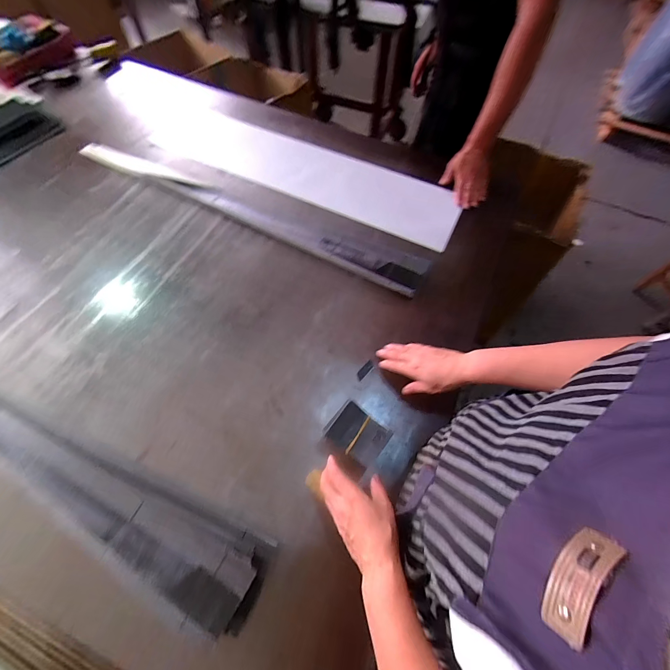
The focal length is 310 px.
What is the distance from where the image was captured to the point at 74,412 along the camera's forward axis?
1.774 ft

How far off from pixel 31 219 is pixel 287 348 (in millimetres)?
694

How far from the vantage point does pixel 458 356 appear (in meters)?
0.480

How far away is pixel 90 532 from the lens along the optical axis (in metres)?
0.446

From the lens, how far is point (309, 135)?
0.976 metres

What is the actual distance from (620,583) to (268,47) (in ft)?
6.578

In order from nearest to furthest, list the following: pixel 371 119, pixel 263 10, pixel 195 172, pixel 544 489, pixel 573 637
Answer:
pixel 573 637 → pixel 544 489 → pixel 195 172 → pixel 263 10 → pixel 371 119

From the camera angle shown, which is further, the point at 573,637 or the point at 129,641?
the point at 129,641

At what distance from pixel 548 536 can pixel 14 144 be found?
153.7cm

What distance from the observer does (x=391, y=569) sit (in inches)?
13.23

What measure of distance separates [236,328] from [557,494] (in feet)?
1.896

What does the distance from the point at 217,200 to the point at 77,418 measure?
534 mm

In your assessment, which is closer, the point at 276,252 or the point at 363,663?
the point at 363,663

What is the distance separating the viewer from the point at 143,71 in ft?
3.363

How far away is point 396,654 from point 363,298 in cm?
53.3

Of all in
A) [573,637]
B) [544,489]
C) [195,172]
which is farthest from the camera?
[195,172]

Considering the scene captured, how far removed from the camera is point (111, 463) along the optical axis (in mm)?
506

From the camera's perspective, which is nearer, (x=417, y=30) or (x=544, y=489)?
(x=544, y=489)

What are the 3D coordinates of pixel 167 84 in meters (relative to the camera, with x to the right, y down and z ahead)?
(-0.551, -0.823, 1.023)

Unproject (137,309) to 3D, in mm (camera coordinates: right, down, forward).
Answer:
(-409, -52, 643)

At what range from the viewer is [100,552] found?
43.6 centimetres

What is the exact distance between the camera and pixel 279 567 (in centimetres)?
45.7

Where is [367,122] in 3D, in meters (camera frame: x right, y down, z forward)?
(0.224, -1.445, 2.120)
